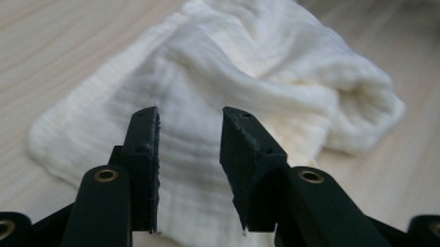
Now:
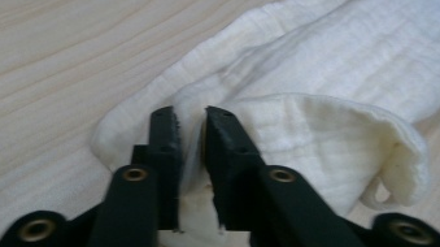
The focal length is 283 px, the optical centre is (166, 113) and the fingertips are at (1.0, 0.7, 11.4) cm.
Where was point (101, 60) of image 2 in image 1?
[29, 82]
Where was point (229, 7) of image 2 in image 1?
[140, 24]
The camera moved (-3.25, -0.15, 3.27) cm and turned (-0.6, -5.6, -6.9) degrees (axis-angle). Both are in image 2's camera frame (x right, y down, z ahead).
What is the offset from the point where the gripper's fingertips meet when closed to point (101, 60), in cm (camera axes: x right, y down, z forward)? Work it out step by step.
Match in image 1: (29, 82)
Lens distortion: small
Corrected for the turn = (29, 82) rotated by (0.6, 5.6, 6.9) degrees = (66, 66)
Shift in x = 66 − 101 = -35 px
Pixels from centre = 66 − 166 = -100 px
Depth = (focal length × move right − pixels from centre × move ahead) ÷ shift = (283 × (-3.25) − (-100) × 3.27) ÷ (-35) = (-919.75 − (-327)) ÷ (-35) = -592.75 ÷ (-35) = 16.9 cm
Right of the camera = (x − centre x) × depth ÷ focal length = (101 − 166) × 16.9 ÷ 283 = -3.9 cm
Down from the camera = (y − centre y) × depth ÷ focal length = (60 − 113) × 16.9 ÷ 283 = -3.2 cm
Offset = (right, down, depth) − fingertips = (-3.9, -3.2, 16.9) − (1.0, 0.7, 11.4) = (-4.9, -3.9, 5.5) cm
Would closing now pinch that exact spot? no
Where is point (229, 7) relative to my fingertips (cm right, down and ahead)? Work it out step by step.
Match in image 1: (140, 24)
Lens distortion: small
Corrected for the turn = (140, 24) rotated by (0.6, 5.6, 6.9) degrees = (179, 20)
Shift in x = 179 − 229 = -50 px
Pixels from centre = 179 − 166 = 13 px
Depth = (focal length × move right − pixels from centre × move ahead) ÷ shift = (283 × (-3.25) − 13 × 3.27) ÷ (-50) = (-919.75 − 42.51) ÷ (-50) = -962.26 ÷ (-50) = 19.2 cm
Right of the camera = (x − centre x) × depth ÷ focal length = (229 − 166) × 19.2 ÷ 283 = 4.3 cm
Down from the camera = (y − centre y) × depth ÷ focal length = (7 − 113) × 19.2 ÷ 283 = -7.2 cm
Offset = (right, down, depth) − fingertips = (4.3, -7.2, 19.2) − (1.0, 0.7, 11.4) = (3.3, -7.9, 7.8) cm
Would closing now pinch that exact spot? no
